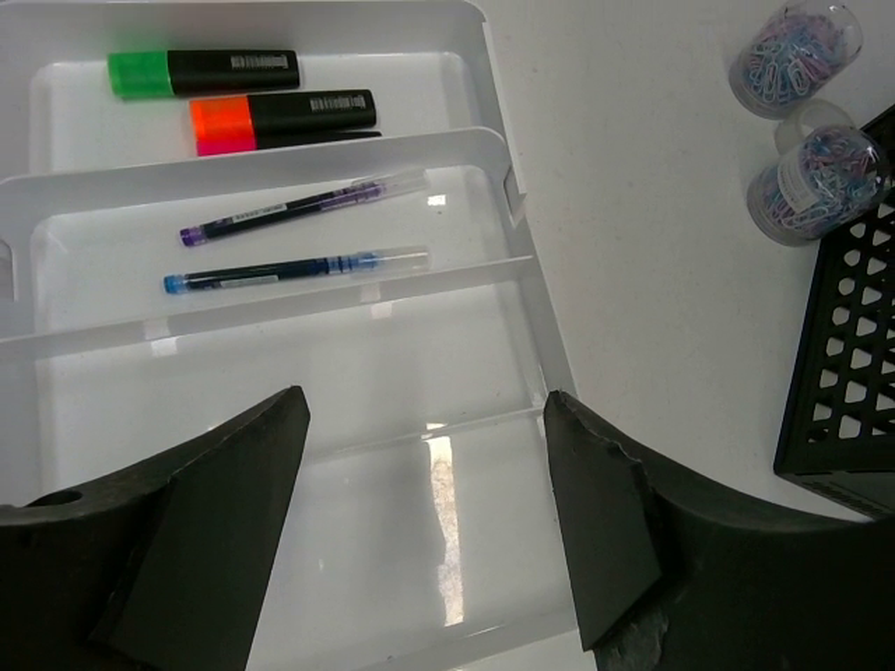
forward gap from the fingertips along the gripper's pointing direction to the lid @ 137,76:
23.0cm.
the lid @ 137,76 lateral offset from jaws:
17.2cm left.
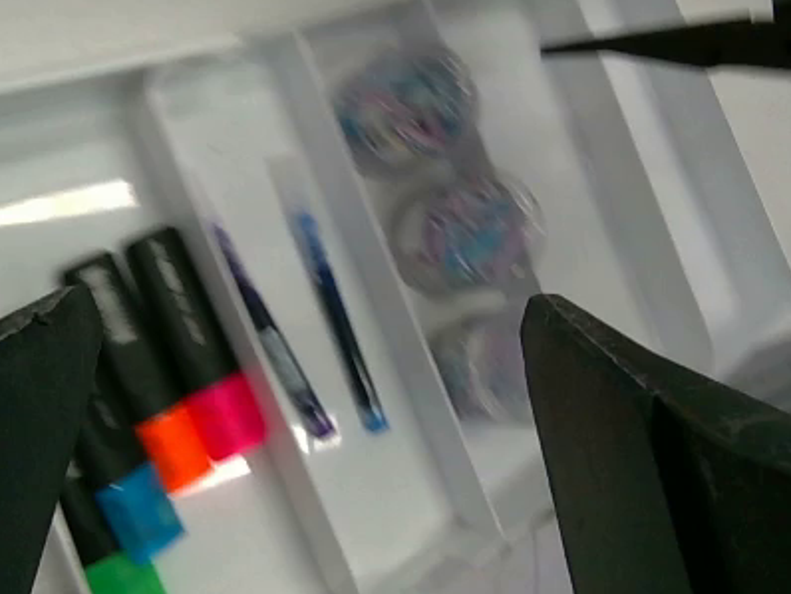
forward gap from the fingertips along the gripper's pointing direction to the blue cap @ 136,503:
2.4cm.
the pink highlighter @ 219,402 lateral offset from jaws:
4.5cm left.
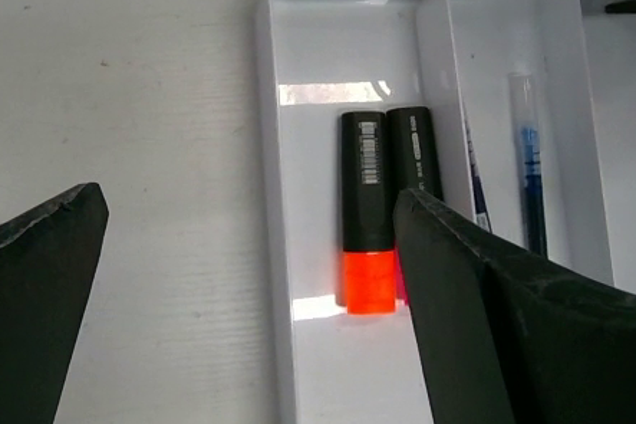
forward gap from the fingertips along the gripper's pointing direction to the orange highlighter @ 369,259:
5.3cm.
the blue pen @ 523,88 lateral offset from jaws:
15.4cm right.
